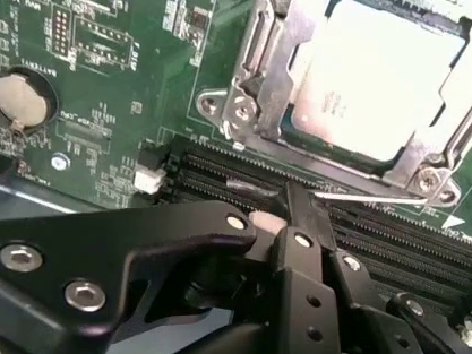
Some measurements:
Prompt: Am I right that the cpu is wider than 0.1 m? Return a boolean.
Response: False

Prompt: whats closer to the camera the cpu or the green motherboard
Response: The cpu

